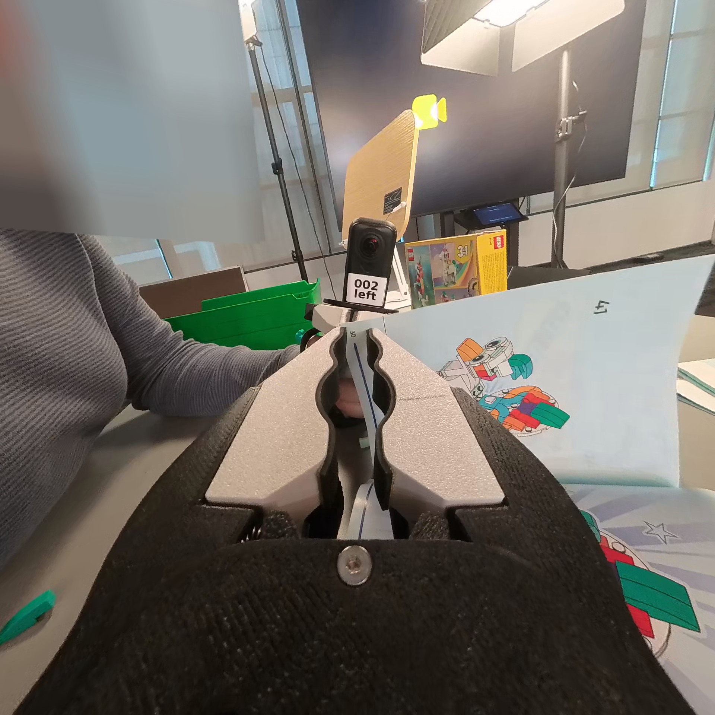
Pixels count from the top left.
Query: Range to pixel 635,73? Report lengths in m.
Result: 1.566 metres.
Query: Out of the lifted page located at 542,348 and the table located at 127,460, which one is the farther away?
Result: The table.
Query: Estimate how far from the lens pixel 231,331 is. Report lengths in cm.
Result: 50.8 centimetres.
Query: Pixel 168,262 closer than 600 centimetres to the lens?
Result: Yes.
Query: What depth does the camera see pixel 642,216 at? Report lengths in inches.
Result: 138.7 inches.
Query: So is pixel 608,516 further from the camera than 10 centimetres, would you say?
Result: Yes.
